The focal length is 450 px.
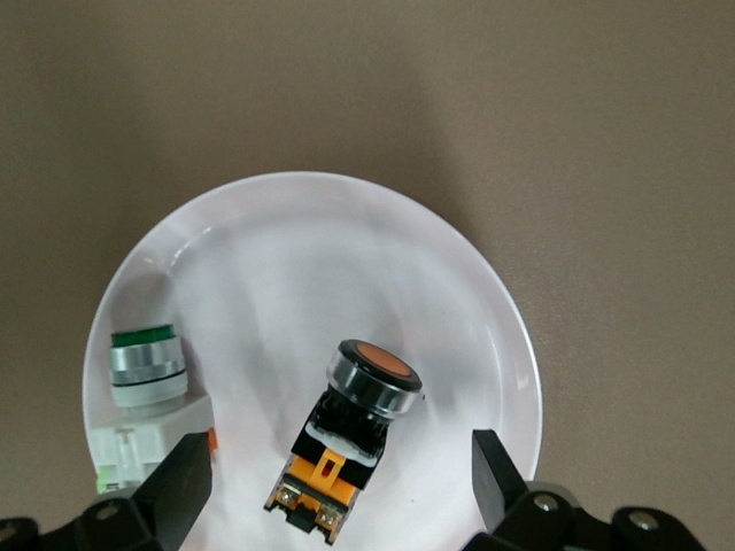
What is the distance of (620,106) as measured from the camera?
6.71 inches

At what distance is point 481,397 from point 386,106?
0.405 ft

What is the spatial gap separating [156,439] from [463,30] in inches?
7.79

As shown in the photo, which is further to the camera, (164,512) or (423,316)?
(423,316)

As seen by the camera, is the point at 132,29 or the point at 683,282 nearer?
the point at 683,282

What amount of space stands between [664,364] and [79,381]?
25.3cm

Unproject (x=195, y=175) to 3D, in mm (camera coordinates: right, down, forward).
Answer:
(-76, -45, 193)

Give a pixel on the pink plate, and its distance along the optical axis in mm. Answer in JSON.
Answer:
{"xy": [264, 310], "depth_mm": 188}

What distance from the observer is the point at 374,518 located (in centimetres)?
18.4

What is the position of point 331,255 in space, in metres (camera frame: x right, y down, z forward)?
(-0.016, -0.009, 0.182)

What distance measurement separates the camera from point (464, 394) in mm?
176

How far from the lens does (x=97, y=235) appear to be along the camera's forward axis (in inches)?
7.86

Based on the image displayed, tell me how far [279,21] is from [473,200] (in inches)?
4.34

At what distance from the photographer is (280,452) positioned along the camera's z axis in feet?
0.626

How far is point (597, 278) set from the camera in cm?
17.5

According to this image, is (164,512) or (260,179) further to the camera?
(260,179)

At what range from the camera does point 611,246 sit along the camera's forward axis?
174 mm

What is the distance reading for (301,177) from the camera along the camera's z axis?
6.69 inches
